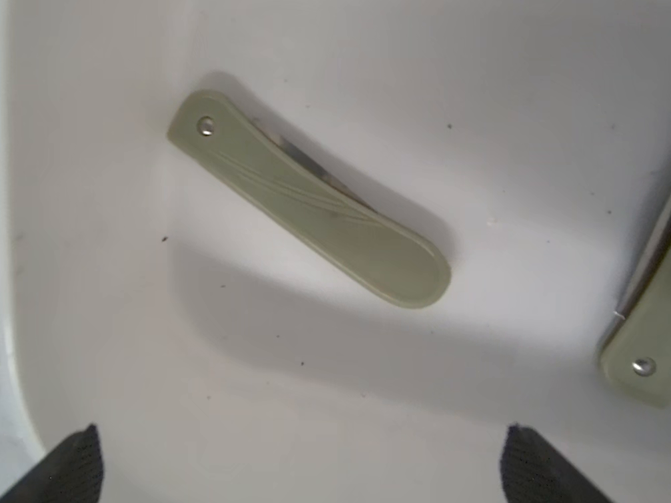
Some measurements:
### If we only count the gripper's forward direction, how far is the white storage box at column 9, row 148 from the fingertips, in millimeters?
approximately 32mm

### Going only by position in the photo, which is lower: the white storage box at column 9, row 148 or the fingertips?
the fingertips

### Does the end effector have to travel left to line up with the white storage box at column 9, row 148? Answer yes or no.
yes

